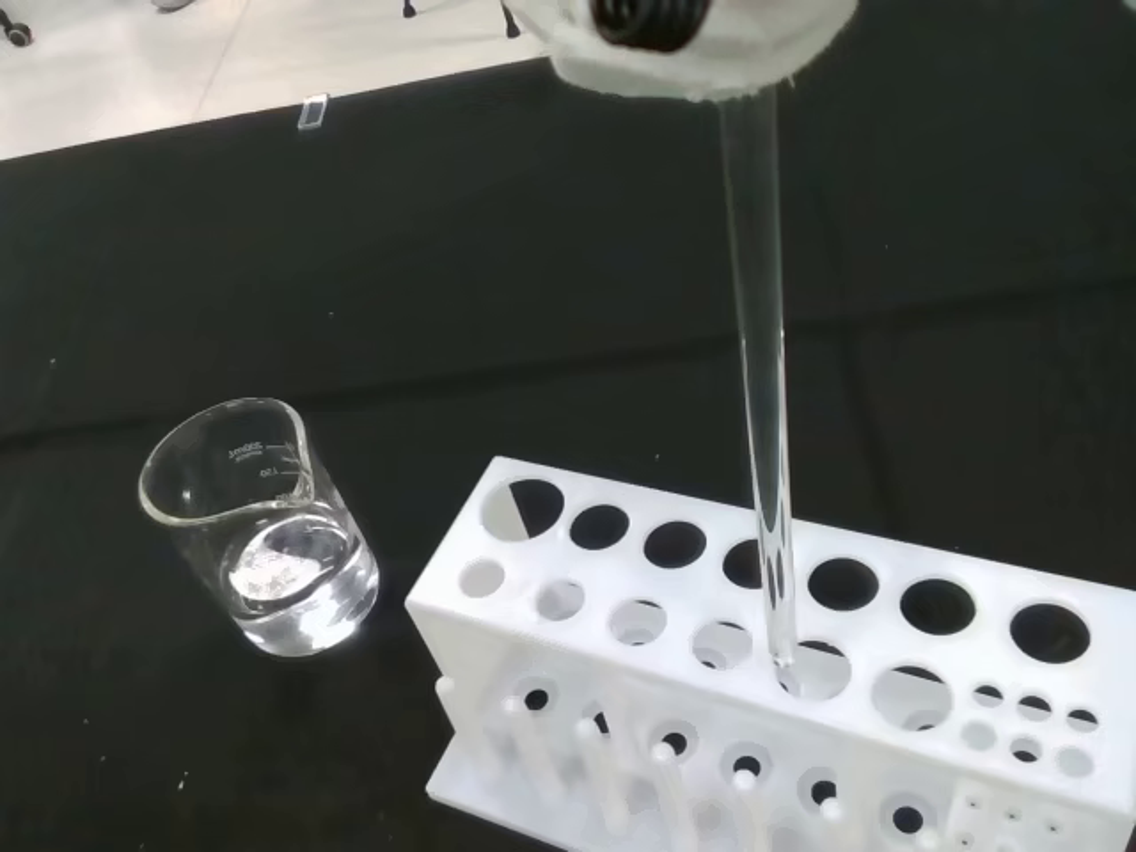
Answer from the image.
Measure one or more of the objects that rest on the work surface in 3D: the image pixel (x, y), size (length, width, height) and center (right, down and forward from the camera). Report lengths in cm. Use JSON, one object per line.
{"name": "glass beaker", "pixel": [240, 489], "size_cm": [7.0, 6.6, 9.8], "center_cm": [-12.7, 4.7, 46.6]}

